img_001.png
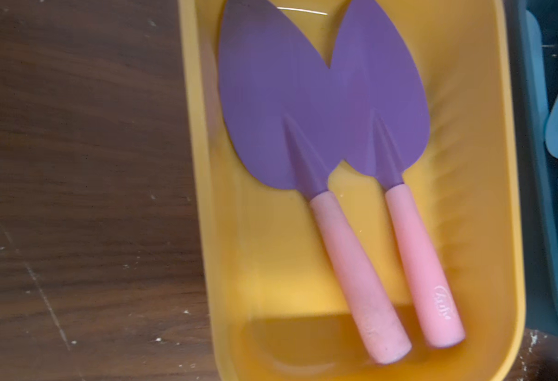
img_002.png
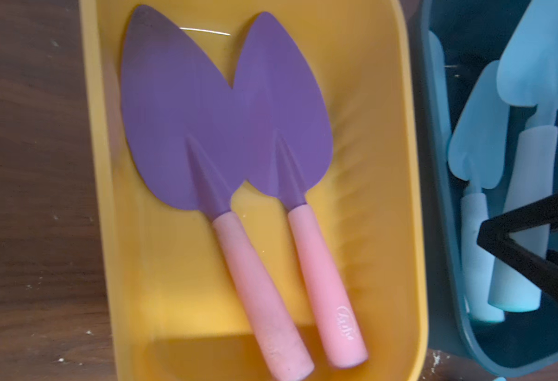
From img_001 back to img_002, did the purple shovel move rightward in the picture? No.
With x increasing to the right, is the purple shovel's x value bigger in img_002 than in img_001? No.
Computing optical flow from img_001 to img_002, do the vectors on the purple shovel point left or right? Left.
